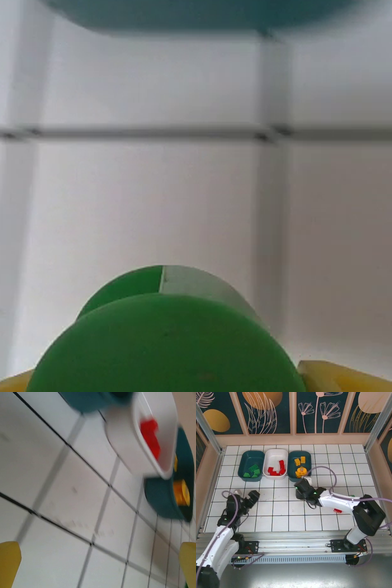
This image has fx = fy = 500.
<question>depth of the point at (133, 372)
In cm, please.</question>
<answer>6.1cm.</answer>
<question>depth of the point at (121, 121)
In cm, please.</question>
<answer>19.5cm.</answer>
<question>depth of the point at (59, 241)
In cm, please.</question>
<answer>18.8cm.</answer>
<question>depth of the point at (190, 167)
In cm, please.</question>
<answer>18.7cm.</answer>
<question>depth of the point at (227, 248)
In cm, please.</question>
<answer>17.9cm.</answer>
